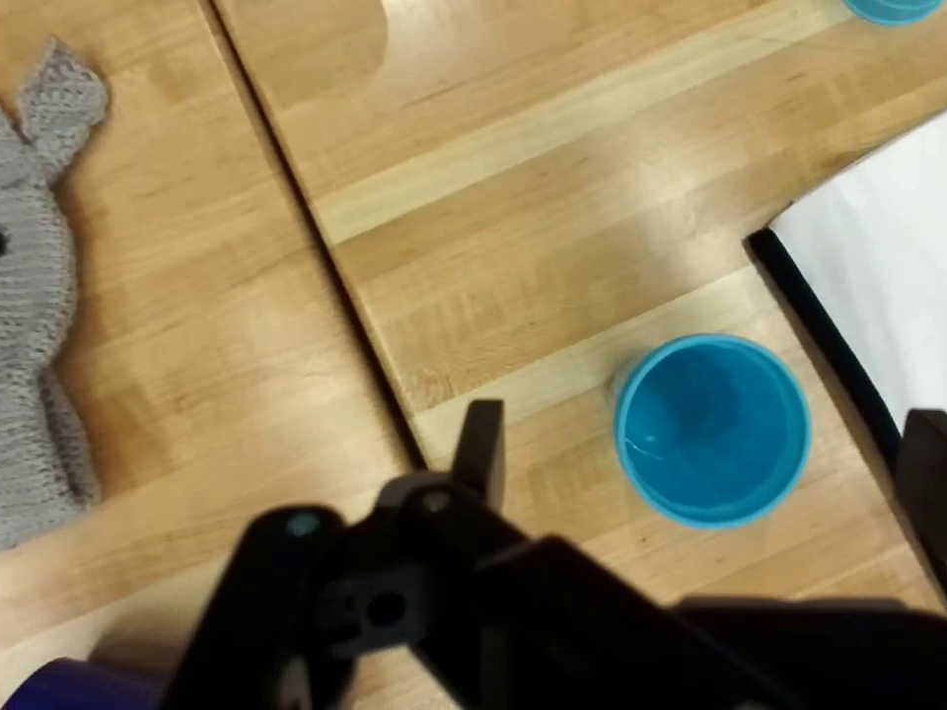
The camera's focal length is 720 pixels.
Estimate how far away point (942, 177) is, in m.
0.41
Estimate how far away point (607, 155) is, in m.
0.41
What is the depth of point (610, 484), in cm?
41.1
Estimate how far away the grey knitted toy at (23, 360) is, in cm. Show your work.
Physical size ≈ 23.4 cm
Opposite edges: (23, 87), (23, 539)
Size in the image = 539 - 87 = 452 px
Distance from the camera = focal length × physical size / size in the image = 720 × 23.4 / 452 = 37.3 cm
